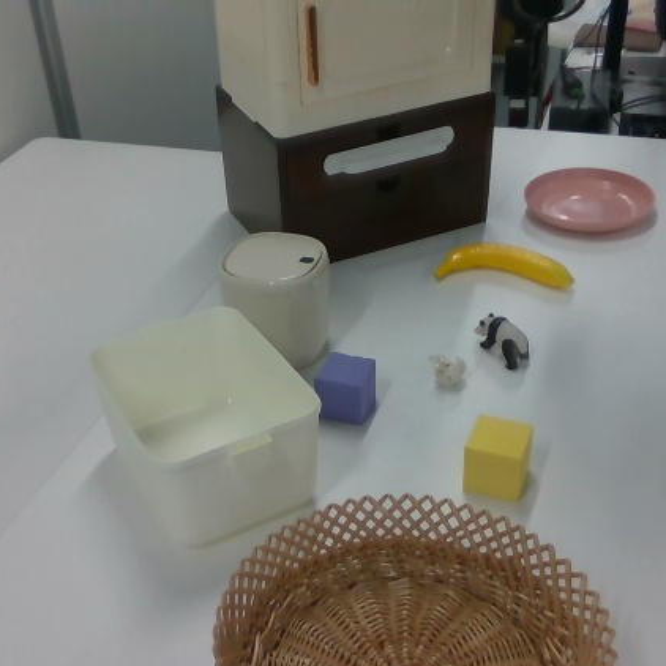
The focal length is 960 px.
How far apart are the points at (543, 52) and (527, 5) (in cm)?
10.2
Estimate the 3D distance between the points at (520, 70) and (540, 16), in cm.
6.1
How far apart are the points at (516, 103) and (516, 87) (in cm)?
2.9
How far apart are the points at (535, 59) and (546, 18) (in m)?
0.04
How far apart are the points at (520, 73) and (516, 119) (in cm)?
6.2
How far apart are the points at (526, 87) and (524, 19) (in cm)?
7.2
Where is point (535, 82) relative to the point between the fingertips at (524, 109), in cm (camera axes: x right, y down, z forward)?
1.8, -3.8, 2.0
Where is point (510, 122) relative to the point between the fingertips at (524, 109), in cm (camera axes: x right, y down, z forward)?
-2.5, 2.4, -3.6
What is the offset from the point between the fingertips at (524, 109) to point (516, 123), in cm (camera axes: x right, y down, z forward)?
-2.0, 2.8, -4.3
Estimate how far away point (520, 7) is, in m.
1.04
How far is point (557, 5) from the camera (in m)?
1.04
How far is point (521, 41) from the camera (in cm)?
103.5
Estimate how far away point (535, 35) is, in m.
1.07
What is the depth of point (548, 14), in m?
1.04
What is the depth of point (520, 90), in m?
1.06
